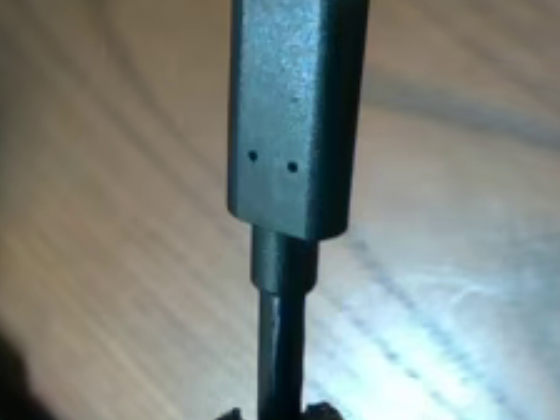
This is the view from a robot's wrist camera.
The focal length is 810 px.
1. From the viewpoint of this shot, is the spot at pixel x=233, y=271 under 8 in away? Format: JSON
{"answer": false}
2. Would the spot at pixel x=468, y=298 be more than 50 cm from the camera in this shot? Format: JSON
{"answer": false}
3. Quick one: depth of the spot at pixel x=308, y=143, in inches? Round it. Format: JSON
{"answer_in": 3}
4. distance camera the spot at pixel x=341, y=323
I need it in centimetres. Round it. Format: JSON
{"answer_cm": 26}
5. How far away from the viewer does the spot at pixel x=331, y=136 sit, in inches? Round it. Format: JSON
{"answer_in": 3}
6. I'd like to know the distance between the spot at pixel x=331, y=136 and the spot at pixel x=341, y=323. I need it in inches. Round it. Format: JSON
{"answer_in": 7}
